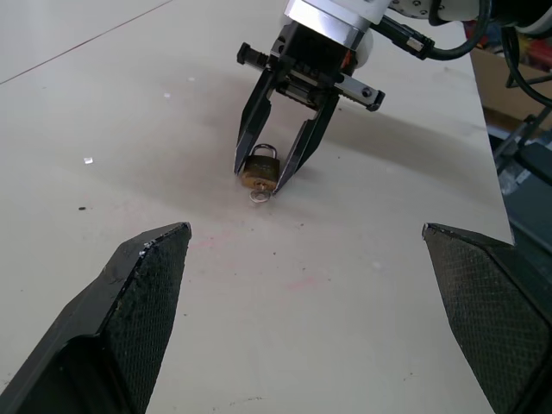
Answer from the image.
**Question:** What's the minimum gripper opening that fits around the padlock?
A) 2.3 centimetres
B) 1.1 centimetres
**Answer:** A

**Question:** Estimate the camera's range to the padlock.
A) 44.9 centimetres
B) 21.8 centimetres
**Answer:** B

